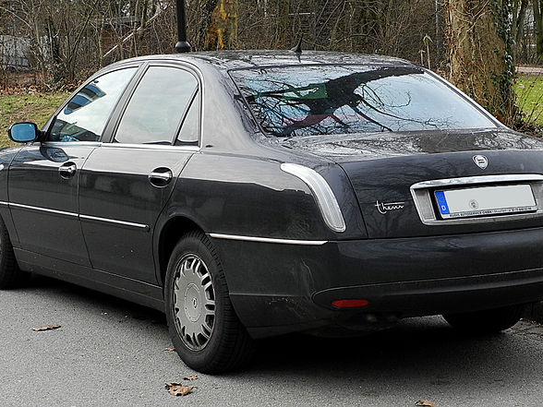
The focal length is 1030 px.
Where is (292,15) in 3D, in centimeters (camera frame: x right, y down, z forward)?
(47, -430, 2361)

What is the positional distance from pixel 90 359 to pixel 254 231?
1495 mm

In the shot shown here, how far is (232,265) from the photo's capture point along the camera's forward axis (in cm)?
491

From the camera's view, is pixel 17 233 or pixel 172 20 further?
pixel 172 20

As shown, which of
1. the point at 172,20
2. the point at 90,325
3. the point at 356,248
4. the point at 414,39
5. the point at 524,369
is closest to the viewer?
the point at 356,248

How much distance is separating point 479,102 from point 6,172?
23.1ft

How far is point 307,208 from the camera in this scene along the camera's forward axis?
177 inches

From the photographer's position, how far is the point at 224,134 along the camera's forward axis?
5246 millimetres

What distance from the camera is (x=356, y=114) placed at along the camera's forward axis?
211 inches

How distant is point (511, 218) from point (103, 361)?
235cm

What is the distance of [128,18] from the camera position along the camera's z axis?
2637 cm

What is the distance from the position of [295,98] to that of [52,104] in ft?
51.0

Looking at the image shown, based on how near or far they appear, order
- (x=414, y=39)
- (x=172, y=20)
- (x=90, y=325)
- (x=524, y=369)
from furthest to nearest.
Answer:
(x=414, y=39) → (x=172, y=20) → (x=90, y=325) → (x=524, y=369)

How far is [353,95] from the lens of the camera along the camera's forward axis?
18.1 ft

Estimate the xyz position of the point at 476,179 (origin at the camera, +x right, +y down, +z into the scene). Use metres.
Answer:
(0.92, -0.11, 4.64)

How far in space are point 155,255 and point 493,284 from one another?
6.09ft

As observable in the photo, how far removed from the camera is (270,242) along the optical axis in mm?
4665

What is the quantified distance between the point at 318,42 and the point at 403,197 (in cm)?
2085

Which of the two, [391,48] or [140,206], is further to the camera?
[391,48]

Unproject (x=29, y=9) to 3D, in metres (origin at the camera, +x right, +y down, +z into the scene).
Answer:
(-6.12, -4.89, 26.20)

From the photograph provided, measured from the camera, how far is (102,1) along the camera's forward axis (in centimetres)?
2490

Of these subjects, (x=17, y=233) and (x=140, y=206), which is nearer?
(x=140, y=206)

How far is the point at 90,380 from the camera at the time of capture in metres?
5.24
